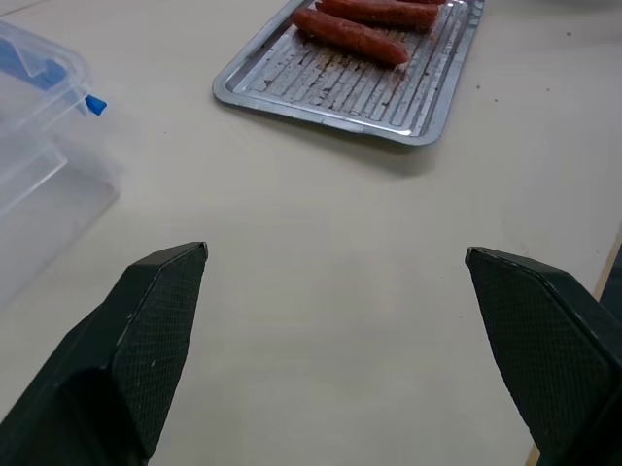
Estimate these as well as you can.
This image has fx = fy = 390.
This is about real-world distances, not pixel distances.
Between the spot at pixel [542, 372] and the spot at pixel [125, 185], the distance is 0.183 meters.
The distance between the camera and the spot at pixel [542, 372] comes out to 0.069 meters.
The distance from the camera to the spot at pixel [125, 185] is 0.186 meters.
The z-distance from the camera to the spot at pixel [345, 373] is 0.131 meters.
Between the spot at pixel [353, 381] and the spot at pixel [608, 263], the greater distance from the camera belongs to the spot at pixel [608, 263].
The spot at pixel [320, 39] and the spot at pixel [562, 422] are 0.272 meters apart.
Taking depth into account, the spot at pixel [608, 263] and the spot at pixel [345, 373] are 0.139 meters apart.
